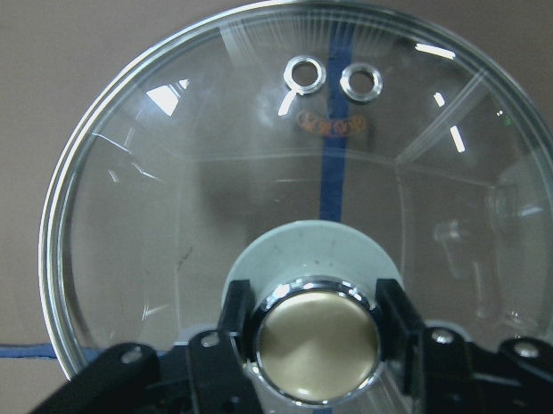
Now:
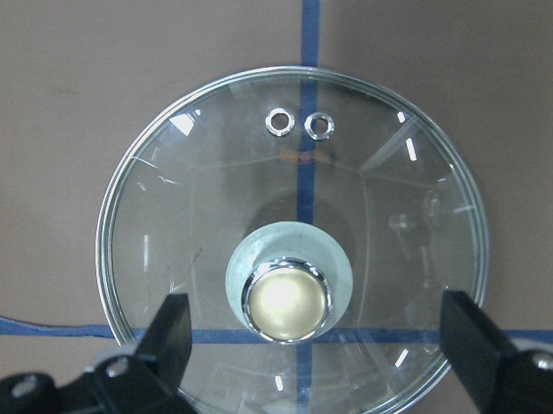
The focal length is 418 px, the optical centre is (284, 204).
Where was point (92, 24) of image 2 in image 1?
out of view
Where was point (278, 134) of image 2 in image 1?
[302, 93]
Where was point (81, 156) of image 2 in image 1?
[16, 121]
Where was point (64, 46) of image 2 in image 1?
out of view
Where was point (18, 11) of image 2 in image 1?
out of view
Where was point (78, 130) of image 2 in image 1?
[10, 83]
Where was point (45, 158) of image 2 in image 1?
out of view
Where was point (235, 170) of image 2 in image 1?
[237, 144]
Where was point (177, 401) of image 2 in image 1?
on the gripper
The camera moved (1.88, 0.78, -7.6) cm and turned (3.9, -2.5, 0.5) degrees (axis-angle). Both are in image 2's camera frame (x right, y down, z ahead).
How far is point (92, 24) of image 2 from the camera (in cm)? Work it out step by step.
Same point in image 1: out of view, so can't triangulate
Estimated depth ≈ 25.6 cm
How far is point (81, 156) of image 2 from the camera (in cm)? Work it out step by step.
Same point in image 1: (16, 121)
Lens distortion: small
Without the rotation = (16, 121) rotated by (-3.9, 2.5, -0.5) degrees = (43, 154)
Disparity in x = 43 - 81 = -38 px
Pixels from centre = 43 - 284 = -241 px
Depth = (focal length × move right - pixels from centre × move ahead) / disparity = (418 × 1.88 - (-241) × (-7.6)) / (-38) = (785.84 - 1831.6) / (-38) = -1045.76 / (-38) = 27.5 cm
